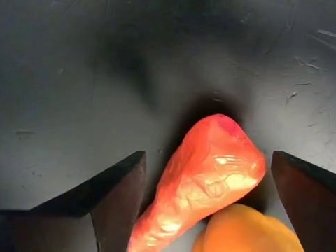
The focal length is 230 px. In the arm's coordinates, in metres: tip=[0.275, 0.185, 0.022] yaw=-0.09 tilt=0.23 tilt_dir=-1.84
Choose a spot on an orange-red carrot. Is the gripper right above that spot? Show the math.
Orange-red carrot: pixel (205, 178)
Going straight down, the gripper lands at: (215, 163)
Offset right in the picture ≈ -0.005 m
Offset up in the picture ≈ 0.000 m
Picture right, in the arm's axes = (cos(yaw), sin(yaw)) = (cos(-0.09), sin(-0.09)) = (0.996, -0.090)
Picture up, in the arm's axes = (-sin(yaw), cos(yaw)) = (0.090, 0.996)
Move = offset right × picture right + offset up × picture up = -0.005 × (0.996, -0.090) + 0.000 × (0.090, 0.996) = (-0.005, 0.000) m
Target = tip + move = (0.275, 0.185) + (-0.005, 0.000) = (0.270, 0.185) m
Length of the move = √((-0.005)² + 0.000²) = 0.005 m
Lined up (within 0.02 m)? 0.005 < 0.02, so yes
